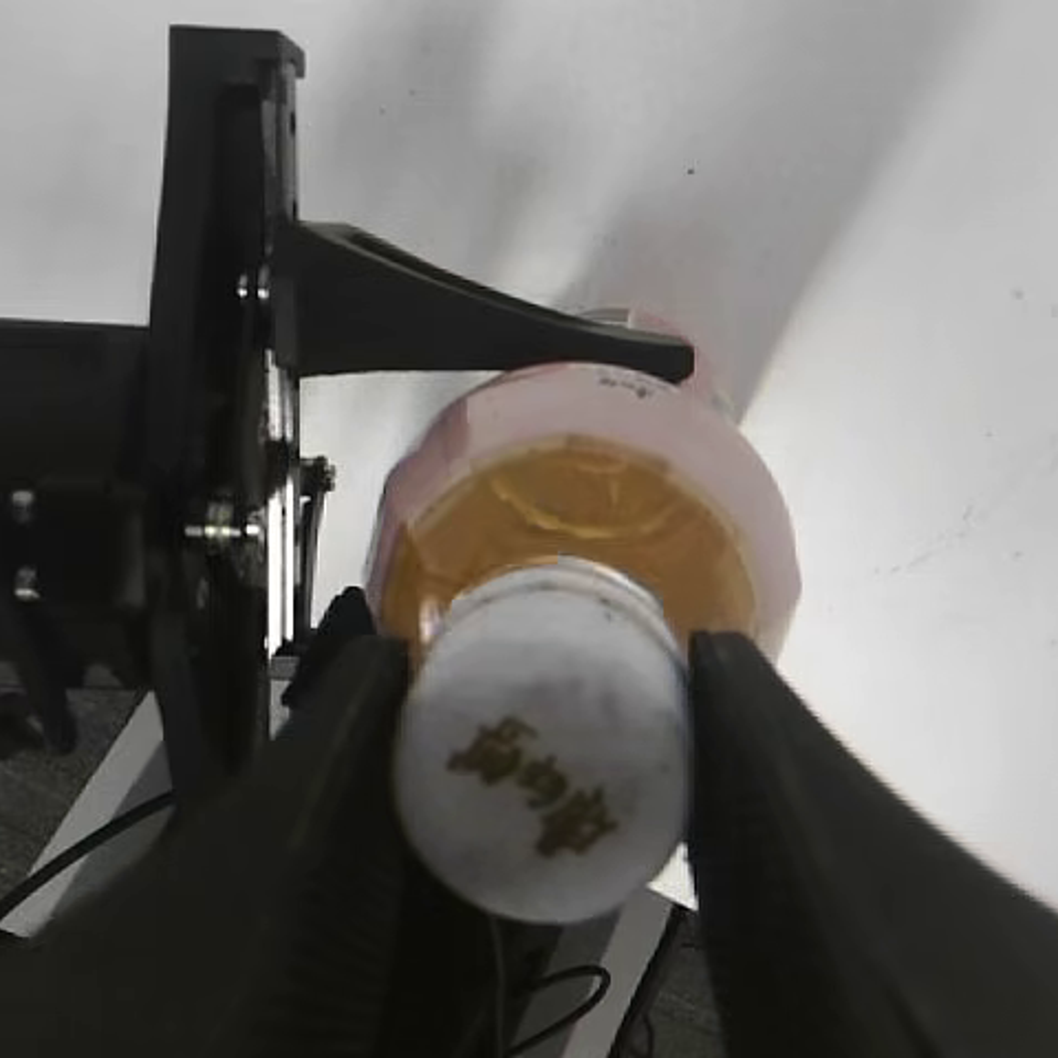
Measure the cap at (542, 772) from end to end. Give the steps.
Physical size ≈ 3.5 cm
Opposite edges: (542, 565), (542, 922)
Size in the image = 922 - 565 = 357 px
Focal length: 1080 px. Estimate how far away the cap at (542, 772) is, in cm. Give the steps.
Distance = focal length · physical size / size in the image = 1080 · 3.5 / 357 = 10.6 cm
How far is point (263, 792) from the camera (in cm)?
8.6
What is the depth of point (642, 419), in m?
0.14
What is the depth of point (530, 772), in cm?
10.2
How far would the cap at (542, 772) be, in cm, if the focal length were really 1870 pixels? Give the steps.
Distance = focal length · physical size / size in the image = 1870 · 3.5 / 357 = 18.3 cm
